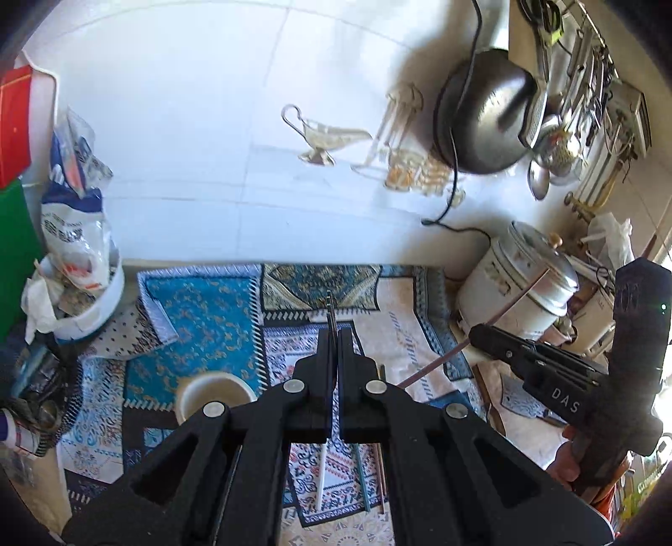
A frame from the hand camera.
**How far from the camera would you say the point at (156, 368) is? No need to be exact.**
Estimated at 29 cm.

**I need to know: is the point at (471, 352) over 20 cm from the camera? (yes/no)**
Yes.

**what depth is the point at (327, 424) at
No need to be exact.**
Somewhere near 7 cm.

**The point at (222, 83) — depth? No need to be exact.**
The point at (222, 83) sits about 23 cm away.

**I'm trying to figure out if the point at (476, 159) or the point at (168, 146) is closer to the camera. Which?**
That would be the point at (168, 146).

